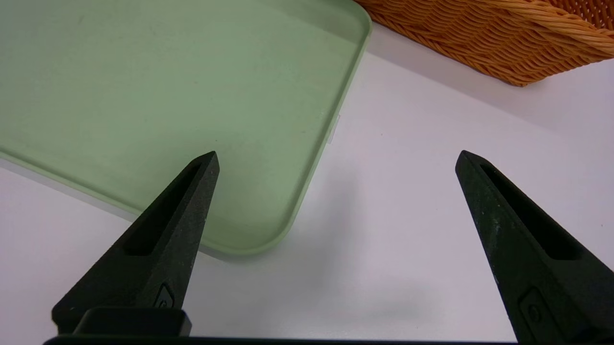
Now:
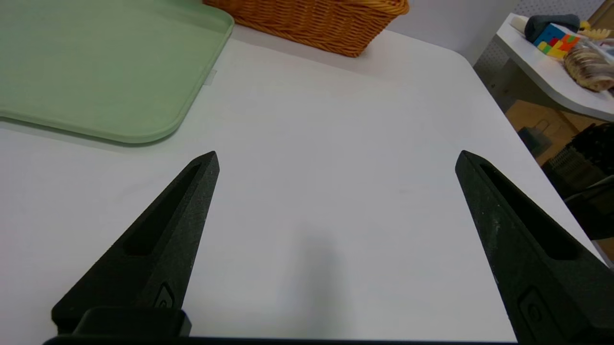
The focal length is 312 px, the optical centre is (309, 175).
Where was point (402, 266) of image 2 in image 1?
out of view
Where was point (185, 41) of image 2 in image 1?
[308, 60]
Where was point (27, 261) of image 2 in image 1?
out of view
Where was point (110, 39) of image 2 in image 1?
[223, 58]
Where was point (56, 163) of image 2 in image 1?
hidden
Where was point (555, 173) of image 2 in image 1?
out of view
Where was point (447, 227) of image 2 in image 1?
out of view
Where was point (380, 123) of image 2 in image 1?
hidden
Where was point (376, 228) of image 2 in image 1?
out of view
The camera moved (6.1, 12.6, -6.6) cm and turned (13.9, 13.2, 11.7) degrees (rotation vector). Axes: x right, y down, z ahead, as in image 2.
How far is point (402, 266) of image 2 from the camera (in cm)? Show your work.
In image 1: out of view, so can't triangulate
Estimated depth ~ 22.5 cm
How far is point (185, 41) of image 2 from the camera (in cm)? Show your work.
In image 1: (308, 60)
Lens distortion: small
With the camera's turn undone = (308, 60) rotated by (-13.9, -13.2, -11.7) degrees = (222, 148)
Parallax in y = 148 - 41 = 107 px
Pixels from centre = 148 - 175 = -27 px
Depth = (focal length * move down - pixels from centre * move ahead) / parallax = (312 * 12.6 - (-27) * (-6.6)) / 107 = (3931.2 - 178.2) / 107 = 3753 / 107 = 35.1 cm
